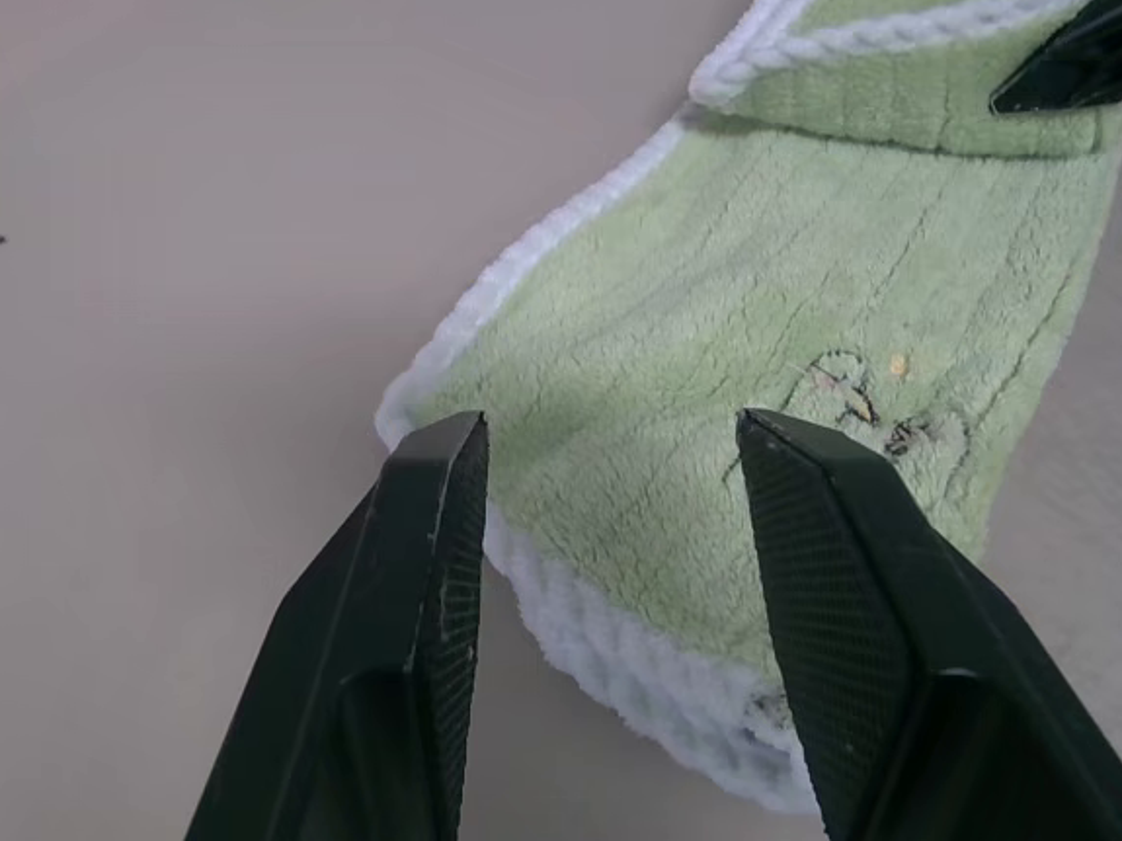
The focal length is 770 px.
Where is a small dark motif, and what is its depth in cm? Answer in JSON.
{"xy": [873, 416], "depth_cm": 15.0}
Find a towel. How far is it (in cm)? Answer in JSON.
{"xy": [795, 278], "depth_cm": 17.4}
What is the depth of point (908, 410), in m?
0.150
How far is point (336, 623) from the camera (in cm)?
6.3
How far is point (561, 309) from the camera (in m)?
0.173
